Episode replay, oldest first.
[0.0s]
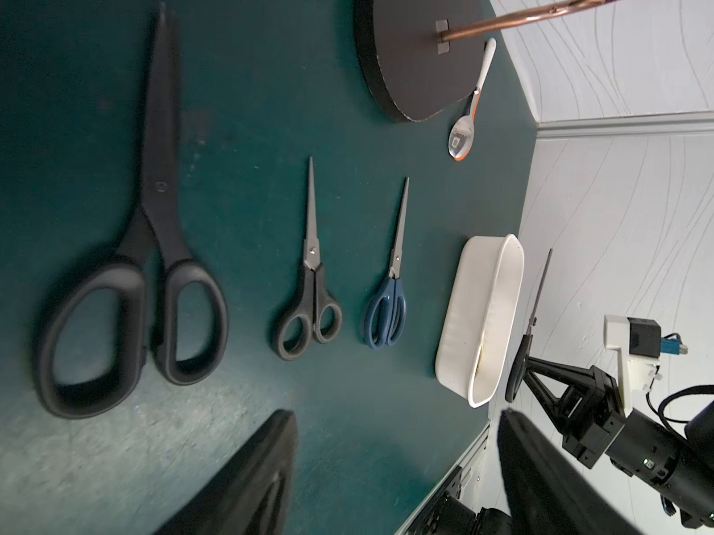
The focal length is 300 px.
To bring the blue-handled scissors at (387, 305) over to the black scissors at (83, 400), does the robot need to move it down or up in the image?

down

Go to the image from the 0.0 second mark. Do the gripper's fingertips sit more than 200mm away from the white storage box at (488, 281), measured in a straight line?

Yes

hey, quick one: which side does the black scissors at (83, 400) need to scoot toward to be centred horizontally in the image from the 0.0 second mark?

right

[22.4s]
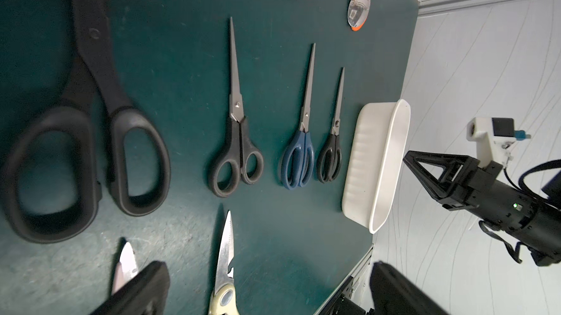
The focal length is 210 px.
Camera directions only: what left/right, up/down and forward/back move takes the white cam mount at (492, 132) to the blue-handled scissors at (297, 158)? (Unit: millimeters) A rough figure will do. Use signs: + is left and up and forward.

+298, -35, -51

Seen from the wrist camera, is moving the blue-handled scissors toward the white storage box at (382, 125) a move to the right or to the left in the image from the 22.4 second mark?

right

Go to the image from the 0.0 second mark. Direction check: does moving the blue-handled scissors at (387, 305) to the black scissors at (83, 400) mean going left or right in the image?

left

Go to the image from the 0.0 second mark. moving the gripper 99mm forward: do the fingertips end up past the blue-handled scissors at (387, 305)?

No

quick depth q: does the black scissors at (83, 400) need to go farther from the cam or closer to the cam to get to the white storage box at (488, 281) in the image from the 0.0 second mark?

farther

